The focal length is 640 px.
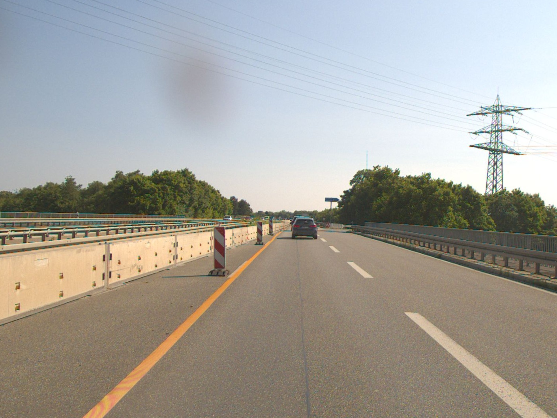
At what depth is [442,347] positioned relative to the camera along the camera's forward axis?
7535 millimetres

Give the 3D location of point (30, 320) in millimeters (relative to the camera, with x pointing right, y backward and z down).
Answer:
(-3458, -9086, 1486)

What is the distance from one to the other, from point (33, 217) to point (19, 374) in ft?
169

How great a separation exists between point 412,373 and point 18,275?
5.74 meters

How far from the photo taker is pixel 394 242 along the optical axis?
38038 millimetres

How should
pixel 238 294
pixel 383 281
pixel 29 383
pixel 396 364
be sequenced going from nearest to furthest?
pixel 29 383, pixel 396 364, pixel 238 294, pixel 383 281

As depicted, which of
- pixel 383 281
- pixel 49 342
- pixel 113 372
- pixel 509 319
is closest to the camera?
pixel 113 372

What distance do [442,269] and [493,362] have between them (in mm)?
12909

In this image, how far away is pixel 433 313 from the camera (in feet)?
33.6

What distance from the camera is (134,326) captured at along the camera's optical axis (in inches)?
344

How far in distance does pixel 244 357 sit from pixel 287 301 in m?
4.70

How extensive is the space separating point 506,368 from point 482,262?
53.1ft

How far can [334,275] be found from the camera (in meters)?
16.8

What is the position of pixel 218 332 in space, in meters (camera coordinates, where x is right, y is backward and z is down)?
(-0.77, -8.30, 1.52)

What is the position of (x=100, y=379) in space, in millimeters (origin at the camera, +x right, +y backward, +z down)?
(-1639, -5956, 1496)

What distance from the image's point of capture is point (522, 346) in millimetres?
7691

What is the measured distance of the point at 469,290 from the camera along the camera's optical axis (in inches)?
541

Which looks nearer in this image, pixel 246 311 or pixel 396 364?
pixel 396 364

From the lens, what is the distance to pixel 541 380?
5928 millimetres

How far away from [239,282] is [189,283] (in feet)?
3.73

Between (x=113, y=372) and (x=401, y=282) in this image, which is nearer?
(x=113, y=372)

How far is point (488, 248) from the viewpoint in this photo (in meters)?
21.2
